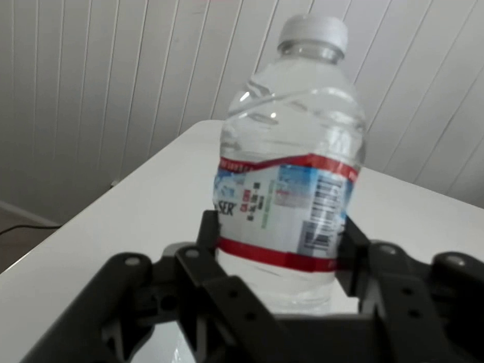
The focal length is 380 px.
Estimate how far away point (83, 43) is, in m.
1.119
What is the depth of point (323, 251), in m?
0.144
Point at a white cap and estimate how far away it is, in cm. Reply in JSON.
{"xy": [305, 27], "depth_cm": 15.6}
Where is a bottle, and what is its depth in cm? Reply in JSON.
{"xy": [293, 137], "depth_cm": 14.0}
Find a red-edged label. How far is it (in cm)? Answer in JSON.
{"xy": [311, 160], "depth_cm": 13.8}
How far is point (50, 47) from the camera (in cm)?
115.4
